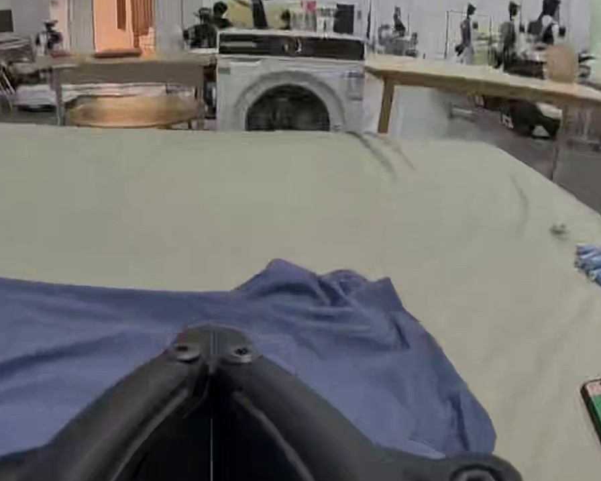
Q: The spot at pixel x=44, y=110 nearer to the lens than the spot at pixel x=475, y=184?
(A) No
(B) Yes
A: (A) No
Q: Checking: how far is the spot at pixel x=217, y=108 from my camera right now?
(A) 2.3 ft
(B) 19.1 ft
(C) 9.5 ft
(D) 4.7 ft
A: (D) 4.7 ft
Q: Distance from camera to the spot at pixel x=288, y=213: does it exceed 1 ft?
(A) Yes
(B) No
A: (A) Yes
Q: How far away does the spot at pixel x=210, y=164 sit from the point where this was shot?
(A) 0.5 ft
(B) 2.6 ft
(C) 1.5 ft
(D) 0.8 ft
A: (B) 2.6 ft
Q: Estimate how far from the lens the spot at pixel x=412, y=127 is.
(A) 40.3 ft
(B) 27.6 ft
(C) 18.8 ft
(D) 12.9 ft
A: (D) 12.9 ft
Q: Report the depth value at the spot at pixel x=459, y=113.
(A) 14.2 ft
(B) 53.3 ft
(C) 27.5 ft
(D) 103.1 ft
A: (A) 14.2 ft
Q: Tell me how far it is between the spot at pixel x=217, y=108 and the spot at pixel x=412, y=127.
(A) 19.4 ft
(B) 38.1 ft
(C) 9.9 ft
(D) 5.0 ft
A: (C) 9.9 ft
